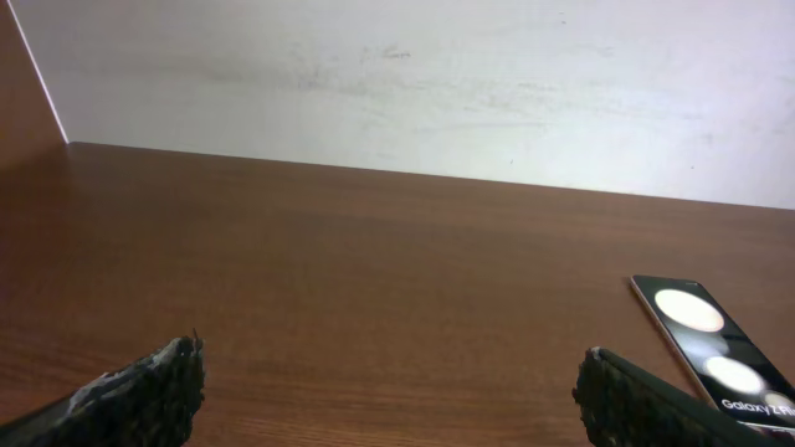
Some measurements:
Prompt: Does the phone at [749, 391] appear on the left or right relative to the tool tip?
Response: right

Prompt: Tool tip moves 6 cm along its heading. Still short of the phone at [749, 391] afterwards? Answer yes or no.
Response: Yes.

